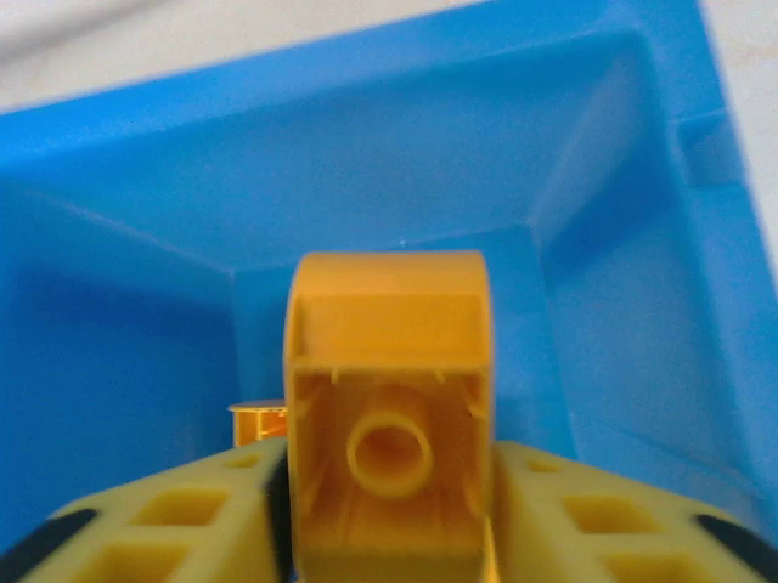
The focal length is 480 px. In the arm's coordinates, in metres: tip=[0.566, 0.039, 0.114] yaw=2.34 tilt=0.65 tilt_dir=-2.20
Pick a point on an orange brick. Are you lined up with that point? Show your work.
Orange brick: pixel (389, 366)
Going straight down, the gripper lands at: (393, 462)
Error right in the image: about 0.001 m
Error up in the image: about 0.018 m
Image right, in the arm's axes = (cos(yaw), sin(yaw)) = (cos(2.34), sin(2.34)) = (-0.696, 0.718)
Image up, in the arm's axes = (-sin(yaw), cos(yaw)) = (-0.718, -0.696)
Move = error right * image right + error up * image up = 0.001 * (-0.696, 0.718) + 0.018 * (-0.718, -0.696) = (-0.014, -0.012) m
New position = tip + move = (0.566, 0.039) + (-0.014, -0.012) = (0.552, 0.027) m
Distance to move = sqrt((-0.014)^2 + (-0.012)^2) = 0.018 m
Lined up (within 0.02 m)? 0.018 < 0.02, so yes
